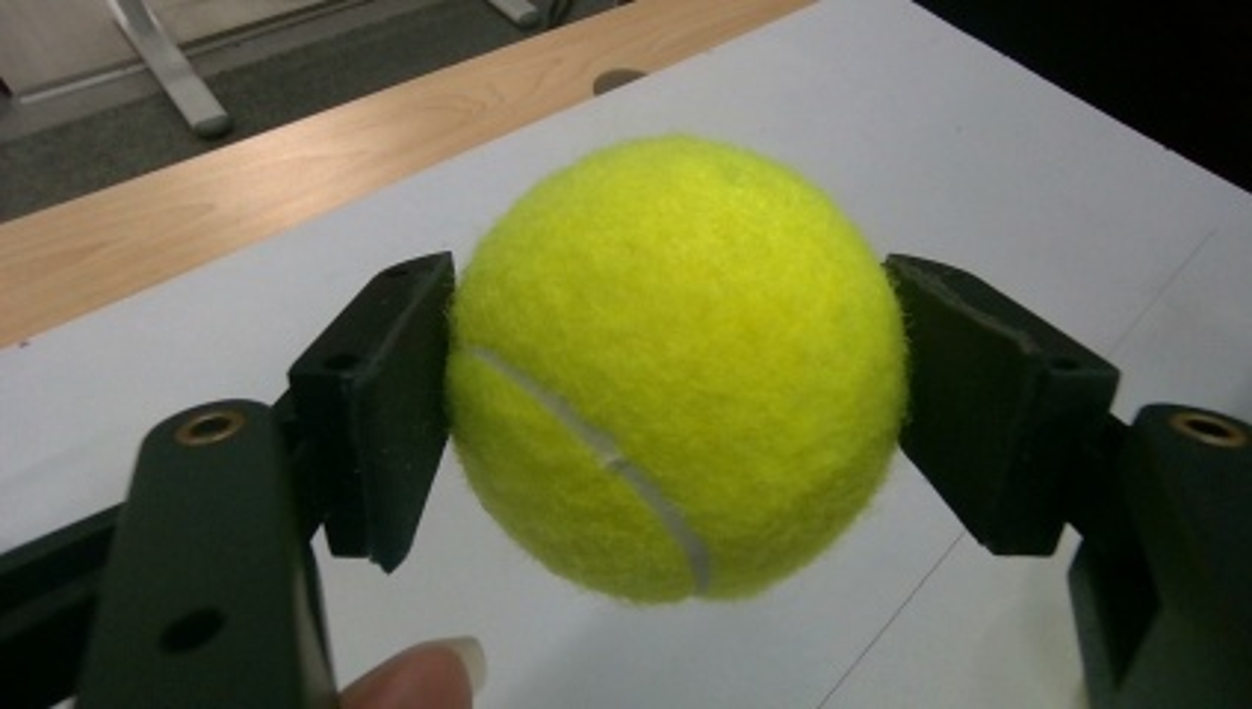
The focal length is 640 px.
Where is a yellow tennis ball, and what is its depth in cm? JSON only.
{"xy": [677, 367], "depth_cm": 8.0}
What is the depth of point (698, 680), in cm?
21.4
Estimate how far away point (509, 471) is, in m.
0.089
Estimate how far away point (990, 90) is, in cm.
43.9
